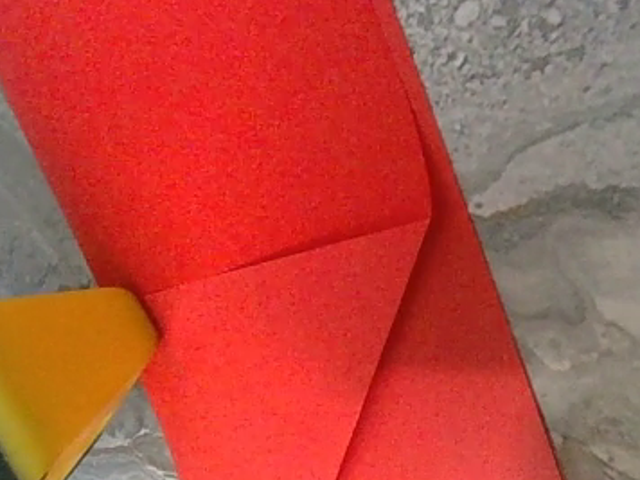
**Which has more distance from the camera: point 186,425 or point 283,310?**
point 186,425

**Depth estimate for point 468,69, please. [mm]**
83 mm

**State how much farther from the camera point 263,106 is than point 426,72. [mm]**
21 mm

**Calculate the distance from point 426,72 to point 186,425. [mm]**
101 mm

